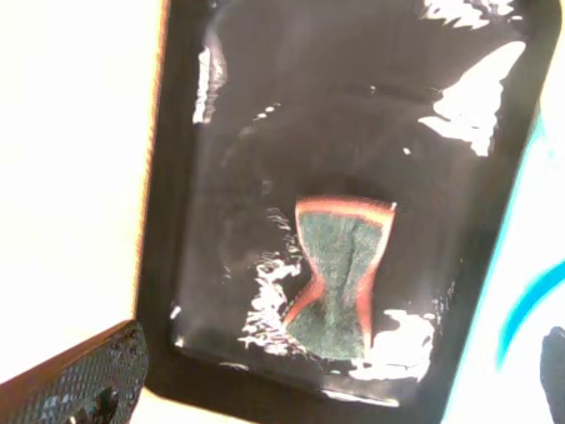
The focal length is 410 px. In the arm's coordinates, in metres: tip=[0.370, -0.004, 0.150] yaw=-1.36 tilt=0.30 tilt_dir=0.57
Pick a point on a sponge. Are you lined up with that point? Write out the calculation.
Sponge: pixel (344, 223)
Going straight down, the gripper lands at: (369, 220)
Gap right in the picture: about -0.014 m
Gap up in the picture: about -0.002 m
Picture right, in the arm's axes = (cos(yaw), sin(yaw)) = (cos(-1.36), sin(-1.36)) = (0.209, -0.978)
Picture up, in the arm's axes = (-sin(yaw), cos(yaw)) = (0.978, 0.209)
Move = gap right * picture right + gap up * picture up = -0.014 * (0.209, -0.978) + (-0.002) * (0.978, 0.209) = (-0.005, 0.013) m
Goal = tip + move = (0.370, -0.004) + (-0.005, 0.013) = (0.365, 0.009) m
Length of the move = sqrt((-0.005)^2 + 0.013^2) = 0.014 m
Lined up (within 0.02 m)? 0.014 < 0.02, so yes
